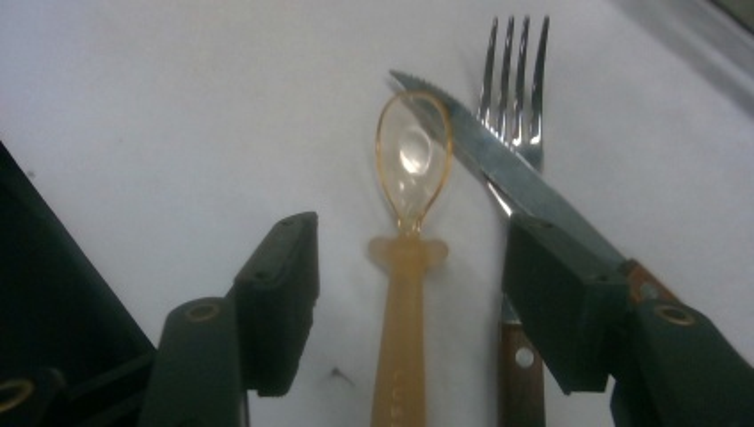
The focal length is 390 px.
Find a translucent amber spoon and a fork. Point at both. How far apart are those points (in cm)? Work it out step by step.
Translucent amber spoon: at (415, 146), depth ≈ 14.8 cm
Fork: at (520, 369), depth ≈ 12.2 cm
Gap across the image ≈ 8.1 cm
Depth gap = 14.8 − 12.2 = 2.6 cm
Distance = √(gap across the image² + depth gap²) = √(8.1² + 2.6²) = 8.5 cm
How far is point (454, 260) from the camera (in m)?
0.140
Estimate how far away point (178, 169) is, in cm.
15.4
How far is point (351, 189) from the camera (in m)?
0.147
